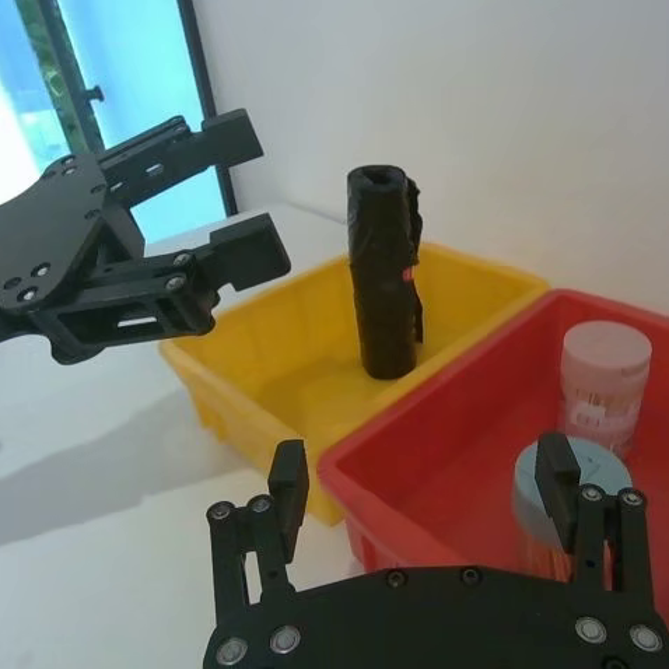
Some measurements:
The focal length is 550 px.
- nearest to cam (the pink jar at 603,382|the black rolled garbage bag at 379,270): The pink jar.
- the black rolled garbage bag at 379,270 - width: 46 millimeters.
- the black rolled garbage bag at 379,270 / the pink jar at 603,382 distance: 169 millimeters.
